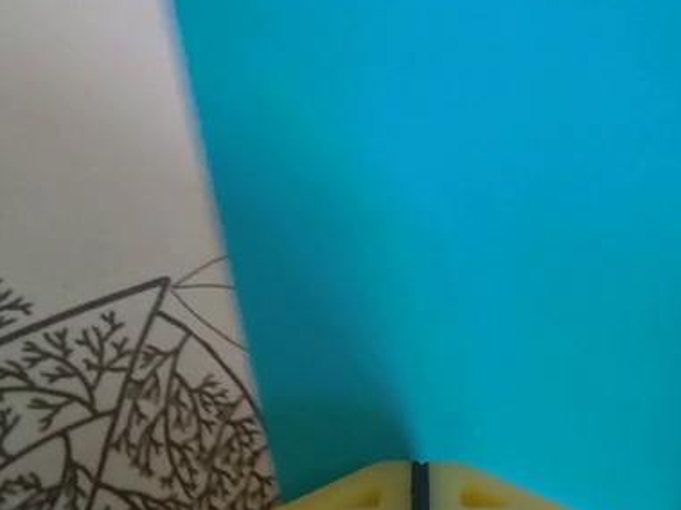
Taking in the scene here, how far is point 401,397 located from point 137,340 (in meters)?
0.03

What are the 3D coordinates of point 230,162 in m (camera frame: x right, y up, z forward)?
(-0.012, 0.010, 0.079)

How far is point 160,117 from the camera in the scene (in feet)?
0.24

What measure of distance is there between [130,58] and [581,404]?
0.245 ft

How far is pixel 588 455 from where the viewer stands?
0.330 feet

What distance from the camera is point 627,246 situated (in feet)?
0.32

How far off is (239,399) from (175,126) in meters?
0.03

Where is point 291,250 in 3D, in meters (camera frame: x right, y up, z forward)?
(-0.005, 0.001, 0.083)

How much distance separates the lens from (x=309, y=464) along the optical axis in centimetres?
8.9

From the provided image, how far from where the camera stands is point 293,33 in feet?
0.26

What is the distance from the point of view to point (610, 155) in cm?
9.4

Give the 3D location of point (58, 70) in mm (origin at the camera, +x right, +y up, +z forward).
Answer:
(-27, 18, 69)

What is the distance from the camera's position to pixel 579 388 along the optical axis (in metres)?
0.10

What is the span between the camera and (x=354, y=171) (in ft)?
0.27

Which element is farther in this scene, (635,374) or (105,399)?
(635,374)

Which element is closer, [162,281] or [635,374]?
[162,281]

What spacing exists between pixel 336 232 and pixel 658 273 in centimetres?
5.0

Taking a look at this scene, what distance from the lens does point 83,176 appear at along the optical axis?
7.1cm

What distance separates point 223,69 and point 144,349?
3.1 cm
